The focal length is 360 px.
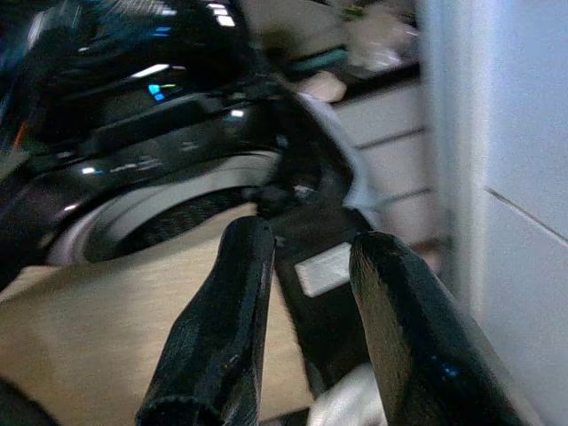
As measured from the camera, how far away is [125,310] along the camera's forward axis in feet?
1.261

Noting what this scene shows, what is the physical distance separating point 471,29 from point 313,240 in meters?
0.233

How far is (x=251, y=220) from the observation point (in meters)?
0.095

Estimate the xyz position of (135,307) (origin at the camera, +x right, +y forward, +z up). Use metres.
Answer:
(-0.159, 0.384, -0.107)

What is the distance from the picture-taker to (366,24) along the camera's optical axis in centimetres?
99.3

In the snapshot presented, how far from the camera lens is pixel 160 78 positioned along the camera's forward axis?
0.636 m

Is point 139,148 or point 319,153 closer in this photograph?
point 319,153

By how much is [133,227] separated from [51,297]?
1.448 feet

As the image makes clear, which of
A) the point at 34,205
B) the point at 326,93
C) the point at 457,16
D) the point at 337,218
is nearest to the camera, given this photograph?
the point at 457,16

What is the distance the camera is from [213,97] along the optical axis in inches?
25.94

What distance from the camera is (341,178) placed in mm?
390

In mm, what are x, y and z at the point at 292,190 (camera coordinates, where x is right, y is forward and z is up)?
(12, 404, 21)

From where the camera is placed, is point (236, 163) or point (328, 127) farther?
point (236, 163)

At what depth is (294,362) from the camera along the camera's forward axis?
440 mm

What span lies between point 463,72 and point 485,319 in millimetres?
239

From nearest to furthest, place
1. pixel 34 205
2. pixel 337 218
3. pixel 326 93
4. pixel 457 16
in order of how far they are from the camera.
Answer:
pixel 457 16 → pixel 337 218 → pixel 34 205 → pixel 326 93

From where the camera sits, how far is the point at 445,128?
28.0 centimetres

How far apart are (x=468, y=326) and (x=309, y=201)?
310 mm

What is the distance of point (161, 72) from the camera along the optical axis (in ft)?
2.057

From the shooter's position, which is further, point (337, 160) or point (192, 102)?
point (192, 102)

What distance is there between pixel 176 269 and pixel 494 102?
0.318 m

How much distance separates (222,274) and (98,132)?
2.244 ft

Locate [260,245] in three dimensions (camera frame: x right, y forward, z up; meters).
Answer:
(-0.005, 0.083, -0.008)
